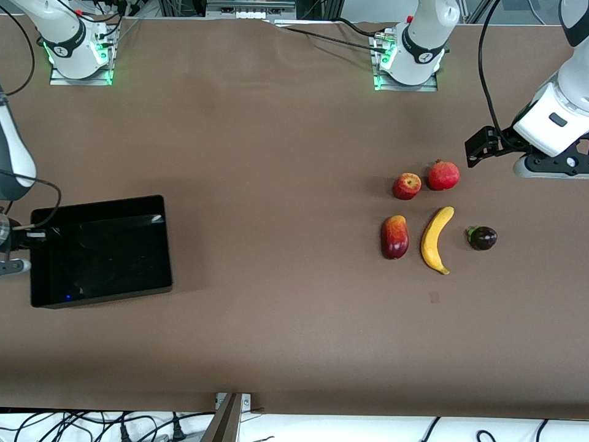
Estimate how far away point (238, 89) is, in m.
1.237
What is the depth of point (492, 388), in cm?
97.7
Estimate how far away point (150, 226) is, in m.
1.099
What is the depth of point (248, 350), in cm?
100.3
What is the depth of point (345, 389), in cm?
97.2
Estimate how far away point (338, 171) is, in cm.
116.3
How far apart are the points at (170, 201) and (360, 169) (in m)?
0.557
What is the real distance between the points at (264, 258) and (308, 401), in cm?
36.7
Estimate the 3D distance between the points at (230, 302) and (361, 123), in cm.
66.3
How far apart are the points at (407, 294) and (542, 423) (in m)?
0.416
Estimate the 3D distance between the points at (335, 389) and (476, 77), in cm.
104.4
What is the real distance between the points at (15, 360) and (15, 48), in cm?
97.3
